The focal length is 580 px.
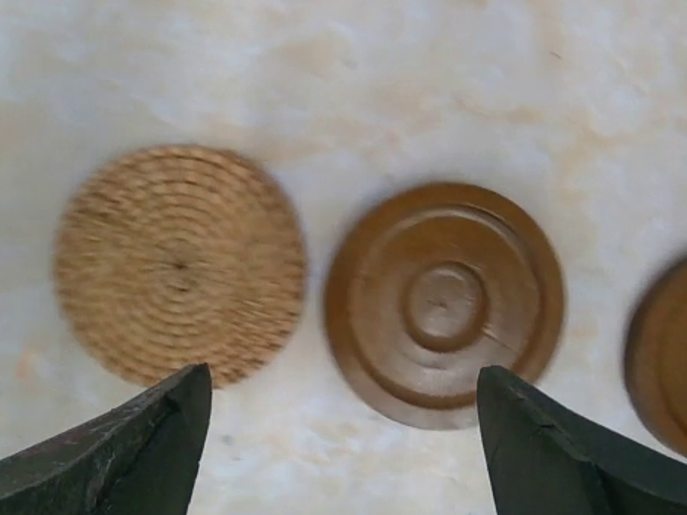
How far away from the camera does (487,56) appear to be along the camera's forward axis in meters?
0.263

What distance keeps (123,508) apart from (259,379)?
17.0cm

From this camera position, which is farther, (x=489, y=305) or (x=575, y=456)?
(x=489, y=305)

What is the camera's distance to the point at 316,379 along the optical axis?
0.260m

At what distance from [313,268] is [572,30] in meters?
0.159

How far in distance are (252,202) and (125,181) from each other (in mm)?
54

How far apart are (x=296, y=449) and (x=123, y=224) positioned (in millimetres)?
125

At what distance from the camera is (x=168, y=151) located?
0.819 ft

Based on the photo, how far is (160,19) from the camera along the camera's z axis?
253 millimetres

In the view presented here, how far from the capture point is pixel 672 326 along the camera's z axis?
262mm

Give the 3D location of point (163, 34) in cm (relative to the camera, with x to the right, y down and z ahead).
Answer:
(-7.6, -9.4, 25.3)

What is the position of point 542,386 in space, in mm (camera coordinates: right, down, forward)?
(94, 61, 268)

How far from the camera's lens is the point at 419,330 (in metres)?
0.255

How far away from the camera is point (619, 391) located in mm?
271

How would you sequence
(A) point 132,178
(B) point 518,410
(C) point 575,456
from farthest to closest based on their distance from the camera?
1. (A) point 132,178
2. (B) point 518,410
3. (C) point 575,456

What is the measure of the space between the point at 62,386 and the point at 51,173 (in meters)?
0.092

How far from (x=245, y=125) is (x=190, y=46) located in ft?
0.130

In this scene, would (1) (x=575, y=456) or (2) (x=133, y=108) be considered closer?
(1) (x=575, y=456)

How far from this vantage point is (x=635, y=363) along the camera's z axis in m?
0.262

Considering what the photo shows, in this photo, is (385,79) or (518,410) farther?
(385,79)

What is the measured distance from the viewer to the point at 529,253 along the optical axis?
256mm

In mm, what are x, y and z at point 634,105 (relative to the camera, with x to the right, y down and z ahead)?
(135, -70, 268)

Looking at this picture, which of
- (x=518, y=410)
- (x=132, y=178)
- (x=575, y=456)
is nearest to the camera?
(x=575, y=456)
